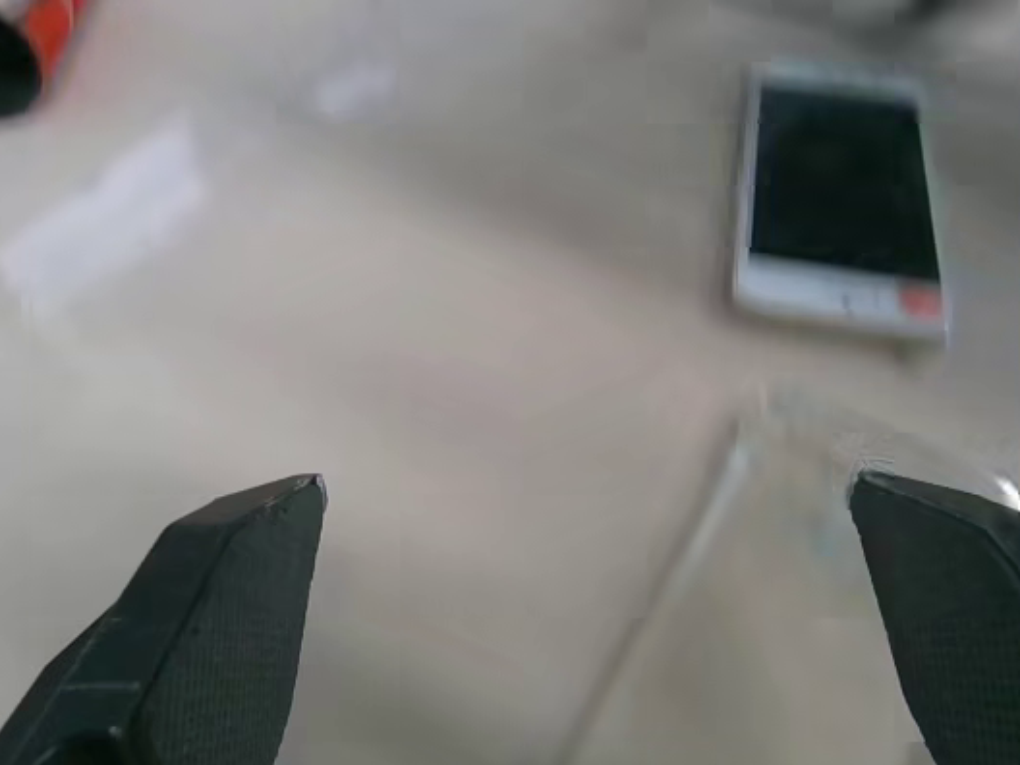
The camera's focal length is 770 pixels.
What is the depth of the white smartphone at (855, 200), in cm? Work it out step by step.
Actual span ≈ 5.2 cm
Opposite edges: (738, 194), (929, 205)
Span in the image = sqrt((929 - 738)^2 + (205 - 194)^2) = 191 px
Depth = focal length * actual span / span in the image = 770 * 5.2 / 191 = 21.0 cm
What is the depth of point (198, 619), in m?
0.064
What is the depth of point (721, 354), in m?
0.186
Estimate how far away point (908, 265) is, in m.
0.195
